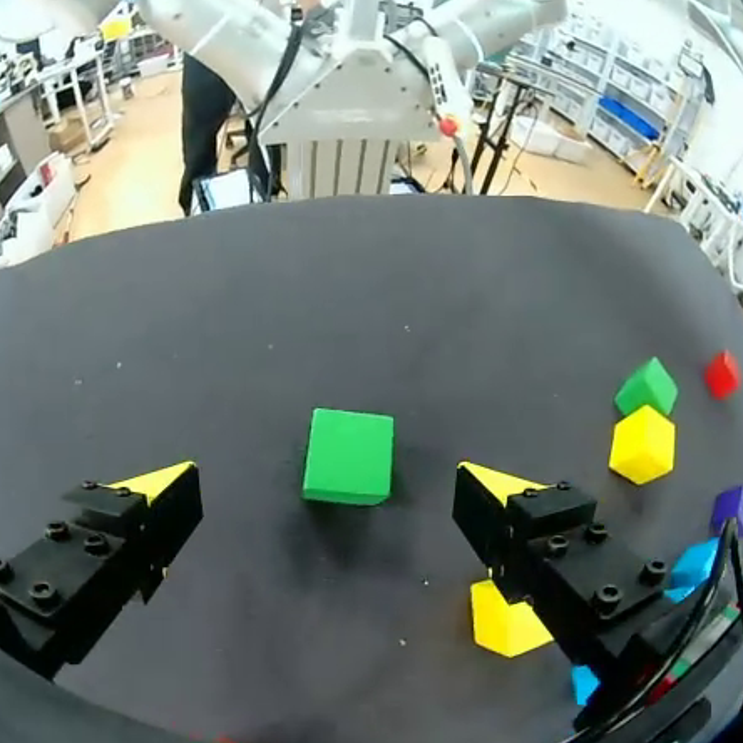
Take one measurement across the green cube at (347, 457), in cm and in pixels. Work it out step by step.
Physical size ≈ 2.9 cm
Endpoints: (308, 453), (391, 462)
Size in pixels = √((391 - 308)² + (462 - 453)²) = 83 px
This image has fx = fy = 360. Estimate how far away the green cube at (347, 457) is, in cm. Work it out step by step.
Distance from the camera = focal length × physical size / size in pixels = 360 × 2.9 / 83 = 12.6 cm
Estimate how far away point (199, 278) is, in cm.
19.6
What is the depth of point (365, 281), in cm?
20.4
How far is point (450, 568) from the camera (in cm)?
12.2
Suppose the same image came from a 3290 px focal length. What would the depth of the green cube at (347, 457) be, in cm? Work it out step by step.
Distance from the camera = focal length × physical size / size in pixels = 3290 × 2.9 / 83 = 115.0 cm
